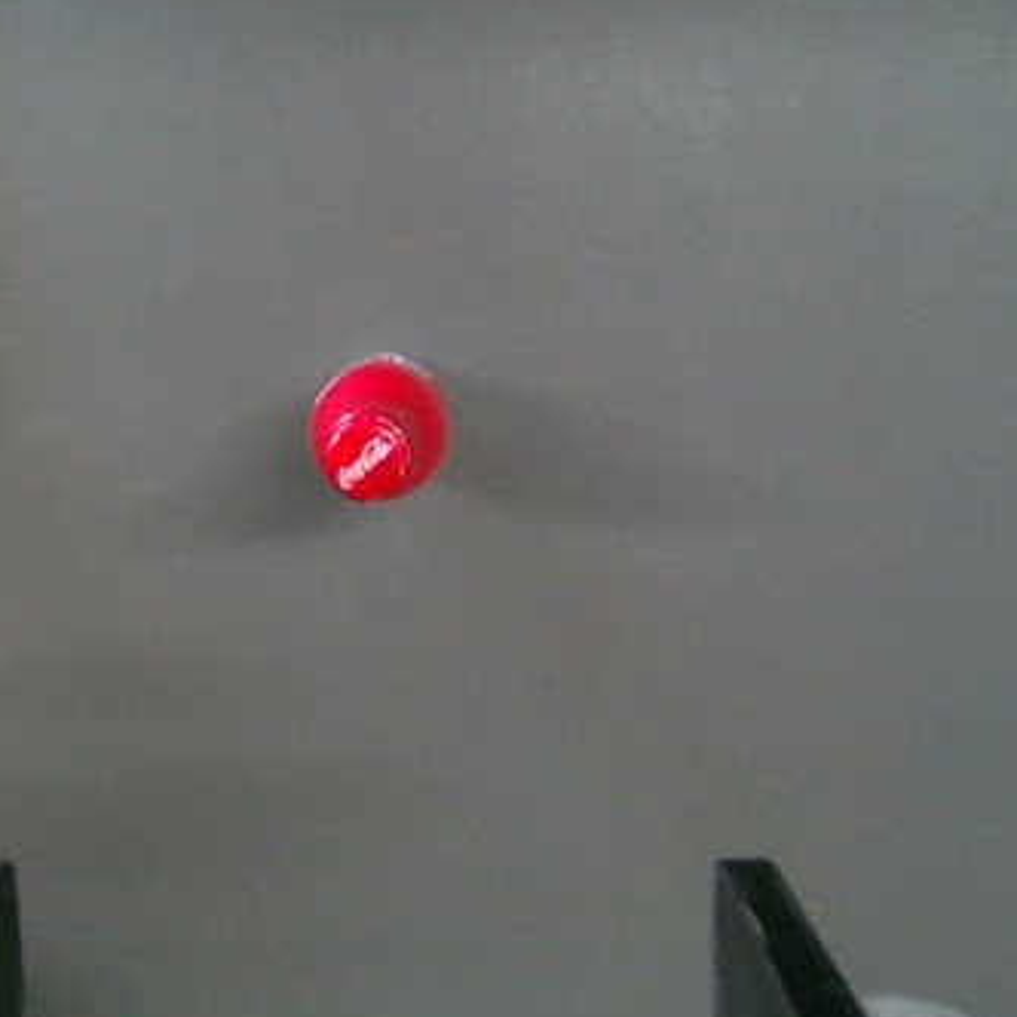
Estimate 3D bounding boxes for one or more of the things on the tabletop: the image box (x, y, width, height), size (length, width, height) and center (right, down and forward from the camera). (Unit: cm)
1. red bottle: [309, 355, 138, 147]; [4.5, 4.4, 15.7]; [-4.9, -3.6, 46.4] cm

